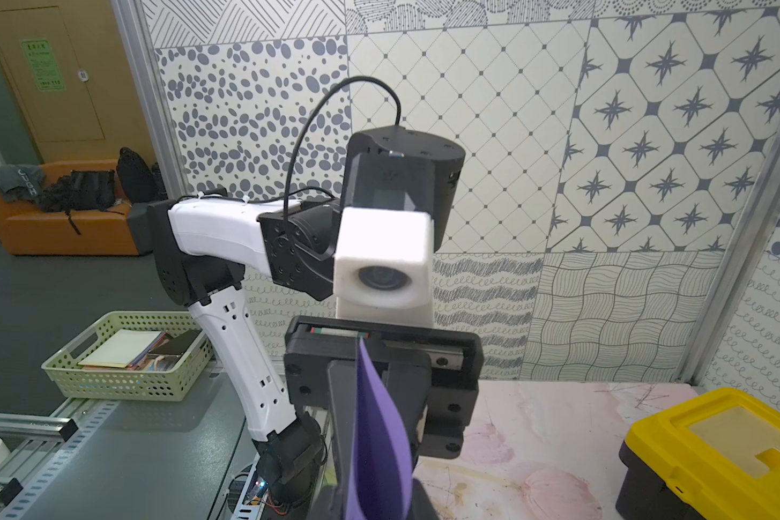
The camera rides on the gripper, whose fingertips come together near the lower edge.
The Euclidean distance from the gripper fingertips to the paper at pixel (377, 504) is 4 mm.
